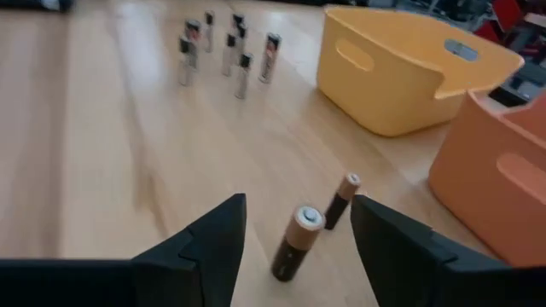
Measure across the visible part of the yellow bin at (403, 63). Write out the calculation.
Physical size ≈ 19.2 cm
Opposite edges: (319, 64), (496, 86)
Size in the image = √((496 − 319)² + (86 − 64)²) = 178 px
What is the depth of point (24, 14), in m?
0.303
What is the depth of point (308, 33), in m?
0.465
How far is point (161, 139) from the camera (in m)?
0.201
